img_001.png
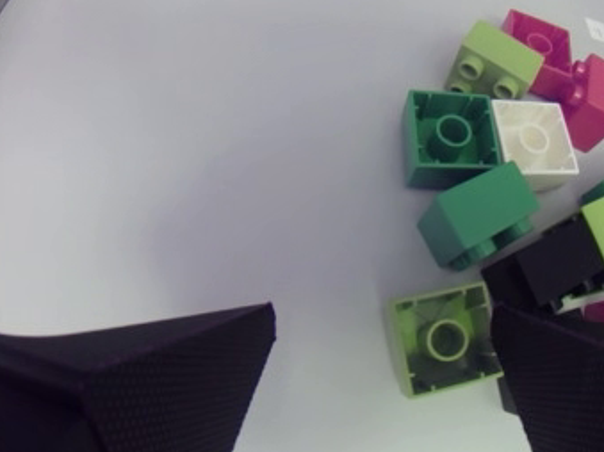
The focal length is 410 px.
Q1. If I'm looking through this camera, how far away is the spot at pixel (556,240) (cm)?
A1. 11 centimeters.

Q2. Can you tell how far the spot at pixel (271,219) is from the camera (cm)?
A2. 15 centimeters.

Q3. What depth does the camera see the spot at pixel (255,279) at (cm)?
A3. 15 centimeters.

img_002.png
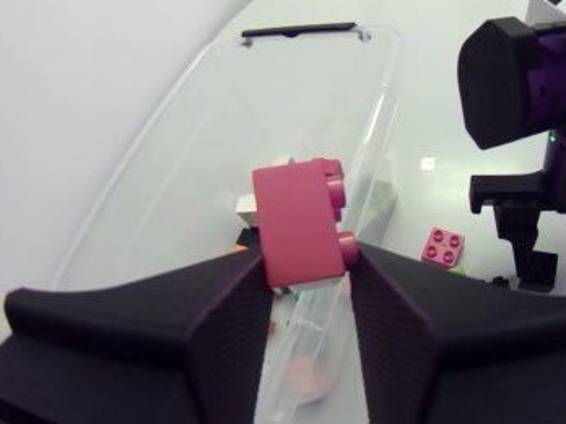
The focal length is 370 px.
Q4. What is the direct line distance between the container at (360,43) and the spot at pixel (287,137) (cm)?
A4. 16 centimeters.

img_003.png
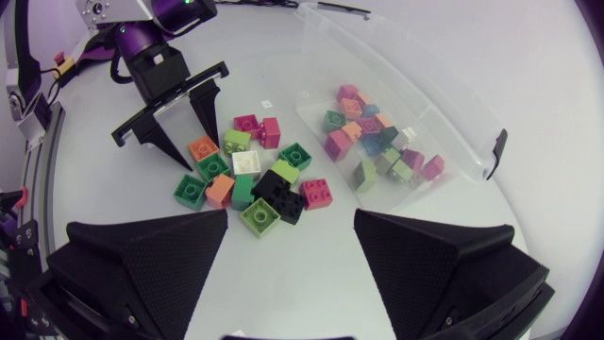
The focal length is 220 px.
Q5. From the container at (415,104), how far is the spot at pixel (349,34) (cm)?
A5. 10 centimeters.

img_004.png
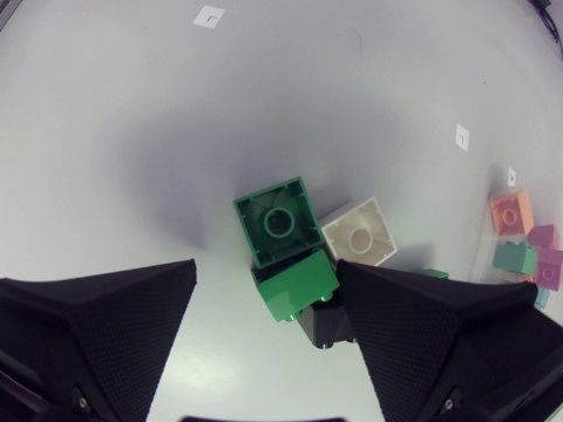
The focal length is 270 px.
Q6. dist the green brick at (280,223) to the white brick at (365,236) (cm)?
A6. 4 centimeters.

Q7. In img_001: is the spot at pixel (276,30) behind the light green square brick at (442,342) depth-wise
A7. Yes.

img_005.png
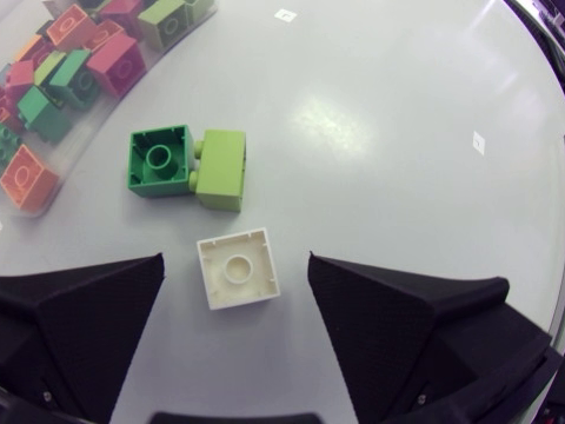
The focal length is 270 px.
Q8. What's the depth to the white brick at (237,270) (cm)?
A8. 12 centimeters.

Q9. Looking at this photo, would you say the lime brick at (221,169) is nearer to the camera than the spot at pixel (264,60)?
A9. Yes.

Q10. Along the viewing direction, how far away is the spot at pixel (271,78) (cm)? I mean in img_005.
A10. 16 centimeters.

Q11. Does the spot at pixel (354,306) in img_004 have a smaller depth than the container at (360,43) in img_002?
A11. Yes.

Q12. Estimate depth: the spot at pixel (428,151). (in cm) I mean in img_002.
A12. 38 centimeters.

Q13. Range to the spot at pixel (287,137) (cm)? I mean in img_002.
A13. 40 centimeters.

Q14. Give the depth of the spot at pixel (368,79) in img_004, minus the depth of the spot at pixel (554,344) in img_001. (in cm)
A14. 9 centimeters.

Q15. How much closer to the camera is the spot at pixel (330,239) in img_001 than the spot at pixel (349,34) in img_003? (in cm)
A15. 3 centimeters.

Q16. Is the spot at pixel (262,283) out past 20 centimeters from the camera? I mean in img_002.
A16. No.

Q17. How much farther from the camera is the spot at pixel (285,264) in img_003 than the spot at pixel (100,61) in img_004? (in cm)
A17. 10 centimeters.

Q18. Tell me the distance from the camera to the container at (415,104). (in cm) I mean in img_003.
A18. 15 centimeters.

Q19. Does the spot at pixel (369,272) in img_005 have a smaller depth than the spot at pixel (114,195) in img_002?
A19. Yes.

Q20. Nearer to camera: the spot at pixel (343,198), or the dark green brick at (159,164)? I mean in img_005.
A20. The dark green brick at (159,164).

